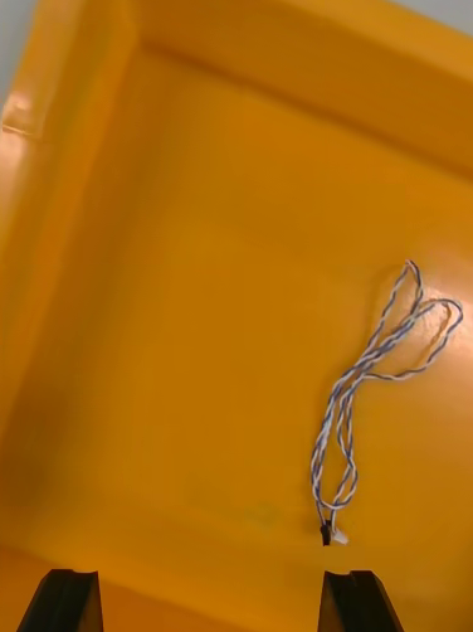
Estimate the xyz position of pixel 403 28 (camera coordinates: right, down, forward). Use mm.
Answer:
(61, -105, 190)

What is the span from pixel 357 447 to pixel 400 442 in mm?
23

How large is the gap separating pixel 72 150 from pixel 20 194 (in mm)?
54

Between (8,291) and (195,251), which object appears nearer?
(8,291)

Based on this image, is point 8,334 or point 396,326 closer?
point 8,334

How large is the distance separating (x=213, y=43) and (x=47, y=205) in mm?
104

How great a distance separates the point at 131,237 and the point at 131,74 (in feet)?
0.258

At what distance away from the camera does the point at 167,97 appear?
24.9cm

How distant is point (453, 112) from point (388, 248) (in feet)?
0.223

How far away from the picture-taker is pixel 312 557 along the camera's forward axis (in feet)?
0.864

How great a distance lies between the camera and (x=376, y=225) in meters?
0.258

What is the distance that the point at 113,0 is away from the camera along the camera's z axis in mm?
205

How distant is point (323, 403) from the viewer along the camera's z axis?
10.24 inches

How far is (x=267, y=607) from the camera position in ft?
0.861

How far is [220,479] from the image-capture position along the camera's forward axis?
0.258 m

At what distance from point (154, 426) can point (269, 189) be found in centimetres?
13.4

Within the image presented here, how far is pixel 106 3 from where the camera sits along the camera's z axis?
0.199 metres

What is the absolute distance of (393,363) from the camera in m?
0.261

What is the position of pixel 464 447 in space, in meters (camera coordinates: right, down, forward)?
(0.122, 0.071, 0.267)

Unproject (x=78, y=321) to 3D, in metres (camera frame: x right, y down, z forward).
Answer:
(-0.080, 0.003, 0.250)
